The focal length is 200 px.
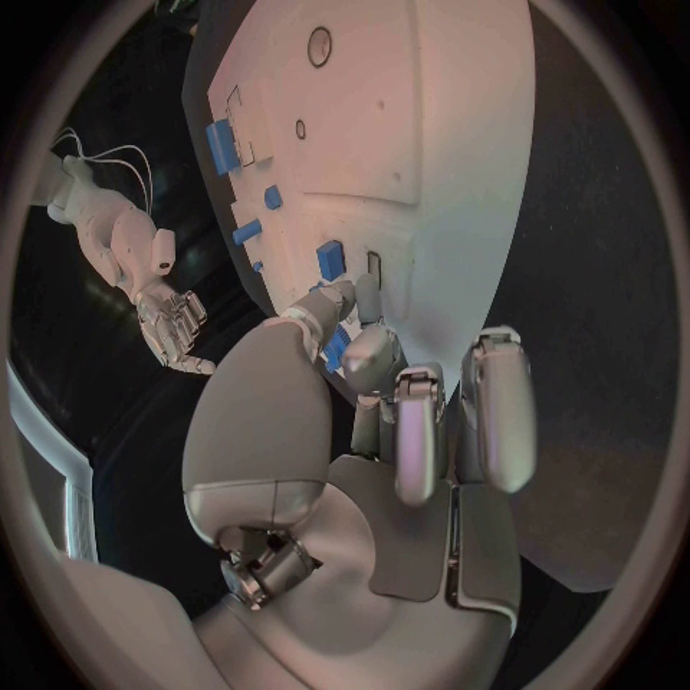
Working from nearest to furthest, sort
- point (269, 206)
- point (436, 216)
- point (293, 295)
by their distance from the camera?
point (436, 216) → point (269, 206) → point (293, 295)

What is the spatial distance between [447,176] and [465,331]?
0.07 m

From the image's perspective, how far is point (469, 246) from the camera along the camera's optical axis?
84 millimetres

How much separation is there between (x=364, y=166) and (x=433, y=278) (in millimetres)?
66

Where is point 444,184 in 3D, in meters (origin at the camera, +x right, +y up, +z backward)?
(0.047, 0.062, -0.076)

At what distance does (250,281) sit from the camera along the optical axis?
1.587ft

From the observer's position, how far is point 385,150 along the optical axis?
8.0cm

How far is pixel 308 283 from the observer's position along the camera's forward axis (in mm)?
233

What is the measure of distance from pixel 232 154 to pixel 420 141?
245 mm

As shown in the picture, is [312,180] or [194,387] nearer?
[312,180]

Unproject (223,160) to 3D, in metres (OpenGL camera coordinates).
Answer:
(-0.157, 0.187, -0.178)

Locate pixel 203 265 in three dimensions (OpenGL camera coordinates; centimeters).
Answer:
(-81.0, 35.6, -90.4)

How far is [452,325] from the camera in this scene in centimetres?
11.6

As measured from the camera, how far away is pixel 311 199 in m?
0.15

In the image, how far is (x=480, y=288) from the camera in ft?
0.30

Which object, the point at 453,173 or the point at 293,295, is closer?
the point at 453,173

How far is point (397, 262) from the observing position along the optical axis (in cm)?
11.5

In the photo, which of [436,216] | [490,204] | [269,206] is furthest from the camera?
[269,206]

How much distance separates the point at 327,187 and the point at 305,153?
0.097 feet

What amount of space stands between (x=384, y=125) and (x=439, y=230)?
5.2 centimetres

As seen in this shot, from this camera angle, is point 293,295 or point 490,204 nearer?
point 490,204

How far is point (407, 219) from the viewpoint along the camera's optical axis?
0.10 metres

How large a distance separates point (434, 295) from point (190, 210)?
1157 millimetres
